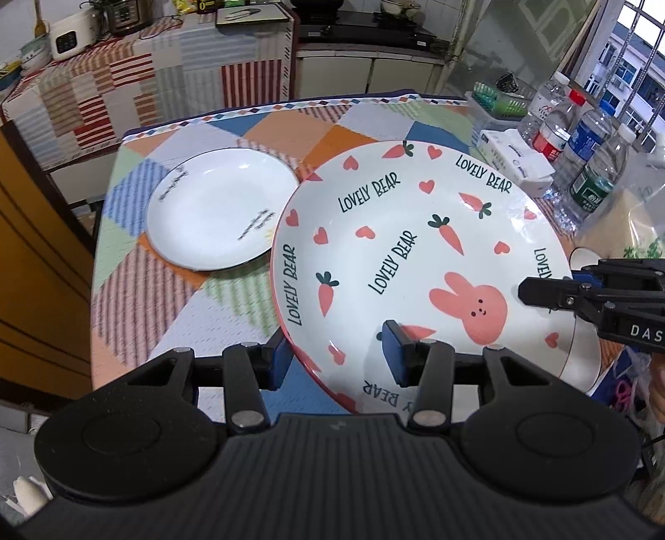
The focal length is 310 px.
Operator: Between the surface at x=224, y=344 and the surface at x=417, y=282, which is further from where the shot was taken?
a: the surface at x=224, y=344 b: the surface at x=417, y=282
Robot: a
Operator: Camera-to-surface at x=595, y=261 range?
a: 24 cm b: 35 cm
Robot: b
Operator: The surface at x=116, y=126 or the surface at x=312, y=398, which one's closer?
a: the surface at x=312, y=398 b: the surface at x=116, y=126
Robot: a
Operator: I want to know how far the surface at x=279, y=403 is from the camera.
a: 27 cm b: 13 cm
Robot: a
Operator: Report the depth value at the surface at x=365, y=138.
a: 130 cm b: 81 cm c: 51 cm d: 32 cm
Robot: c
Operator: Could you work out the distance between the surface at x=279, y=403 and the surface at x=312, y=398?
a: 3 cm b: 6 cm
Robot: a
